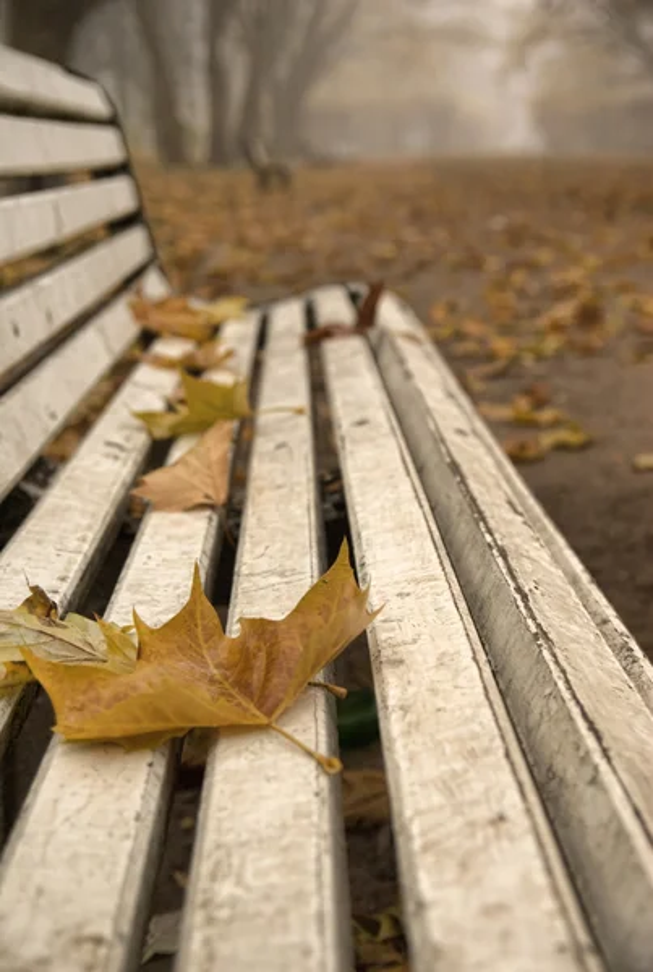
Edge to edge, how wide is the leaf stem at x=318, y=757 in millimetres? 2mm
So how far away from us is the brown dry leaf at x=211, y=669 in this picture in millimetres? 613mm
